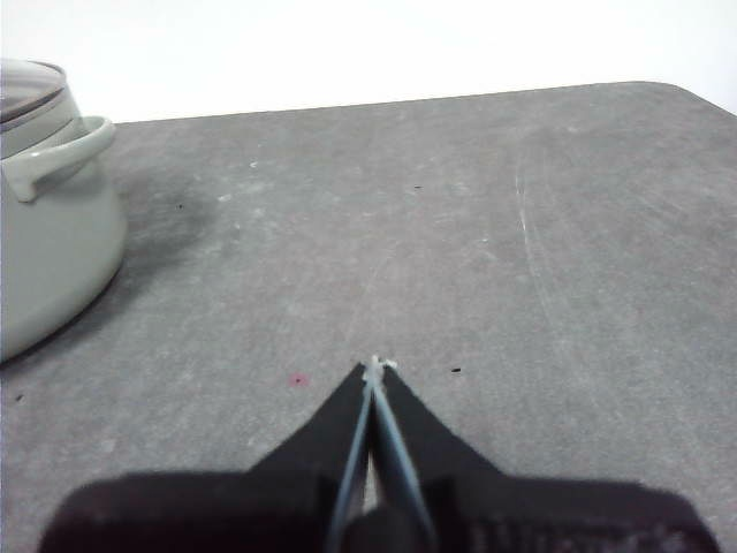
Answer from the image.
Query: Need depth of the pot at (52, 220) from the camera. Round it. Answer in a sentence.
Result: The camera is 12 in from the pot at (52, 220).
Query: Which is closer to the camera if you compare the surface at (578, 252) and the surface at (226, 501)? Tell me briefly.
Result: Should be the surface at (226, 501).
Query: Please determine how far apart the pot at (52, 220) and the surface at (341, 83) are. Round it. Tell me briefly.
Result: Around 19 in.
Query: Estimate the camera's range to the surface at (341, 83). Round it. Tell me briefly.
Result: Looks like 28 in.
